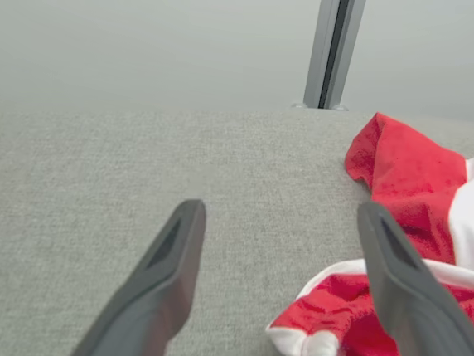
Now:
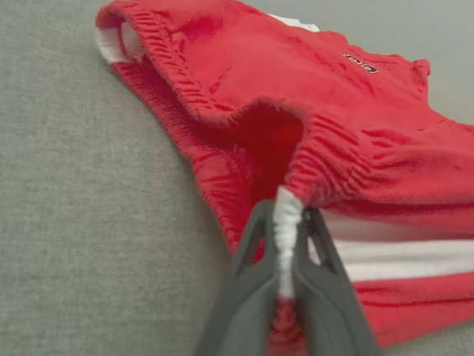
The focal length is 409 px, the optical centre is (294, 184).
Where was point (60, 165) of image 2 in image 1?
[241, 291]
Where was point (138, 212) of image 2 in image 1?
hidden
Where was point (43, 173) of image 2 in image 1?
[230, 299]
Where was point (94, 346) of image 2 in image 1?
out of view
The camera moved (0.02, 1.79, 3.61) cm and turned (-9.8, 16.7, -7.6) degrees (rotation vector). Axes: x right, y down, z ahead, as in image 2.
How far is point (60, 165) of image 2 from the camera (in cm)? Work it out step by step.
In image 1: (241, 291)
Lens distortion: small
With the camera's turn undone = (241, 291) rotated by (9.8, -16.7, 7.6) degrees = (105, 208)
Shift in x = 105 - 60 = 45 px
Pixels from centre = 105 - 294 = -189 px
Depth = (focal length * move right - pixels from centre * move ahead) / shift = (409 * 0.02 - (-189) * 3.61) / 45 = (8.18 - (-682.29)) / 45 = 690.47 / 45 = 15.3 cm
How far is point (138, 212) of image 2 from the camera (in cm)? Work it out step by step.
In image 1: hidden, so can't triangulate
Depth by eye: about 15.1 cm
